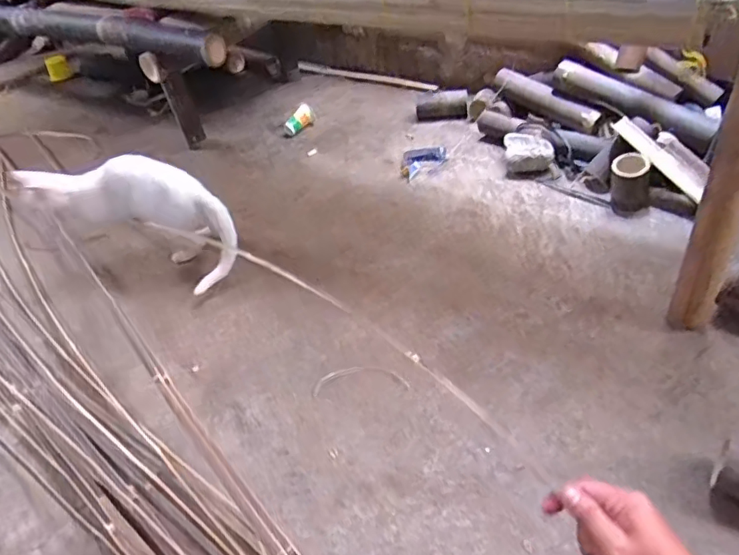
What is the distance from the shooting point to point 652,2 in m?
1.04

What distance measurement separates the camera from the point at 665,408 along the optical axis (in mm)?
805

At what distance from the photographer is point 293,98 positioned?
77.50 inches

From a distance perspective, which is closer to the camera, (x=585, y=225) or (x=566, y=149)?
(x=585, y=225)

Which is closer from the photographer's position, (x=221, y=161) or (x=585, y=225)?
(x=585, y=225)

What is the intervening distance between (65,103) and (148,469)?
1788 mm

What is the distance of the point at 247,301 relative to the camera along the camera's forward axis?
3.713 ft

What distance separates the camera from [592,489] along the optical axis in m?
0.47

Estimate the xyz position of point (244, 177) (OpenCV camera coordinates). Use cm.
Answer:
(-36.5, -29.3, 156.9)

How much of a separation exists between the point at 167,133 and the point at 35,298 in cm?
74.2

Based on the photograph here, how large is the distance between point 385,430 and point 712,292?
60.3cm

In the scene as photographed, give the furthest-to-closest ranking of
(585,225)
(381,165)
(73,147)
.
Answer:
(73,147) > (381,165) > (585,225)

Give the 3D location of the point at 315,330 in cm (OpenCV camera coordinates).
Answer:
(-10.5, 10.4, 105.1)

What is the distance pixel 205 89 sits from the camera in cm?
204.1

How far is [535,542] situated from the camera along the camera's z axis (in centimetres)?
69.5

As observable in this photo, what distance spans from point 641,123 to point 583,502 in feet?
3.21

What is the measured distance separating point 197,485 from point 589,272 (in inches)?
31.38

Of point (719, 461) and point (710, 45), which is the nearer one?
point (719, 461)

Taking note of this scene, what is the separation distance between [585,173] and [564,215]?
138mm

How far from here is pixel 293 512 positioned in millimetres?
779

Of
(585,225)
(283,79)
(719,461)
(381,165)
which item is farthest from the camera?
(283,79)

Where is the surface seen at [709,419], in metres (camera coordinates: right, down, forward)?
(0.506, 0.211, 0.800)

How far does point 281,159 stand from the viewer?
1.61m
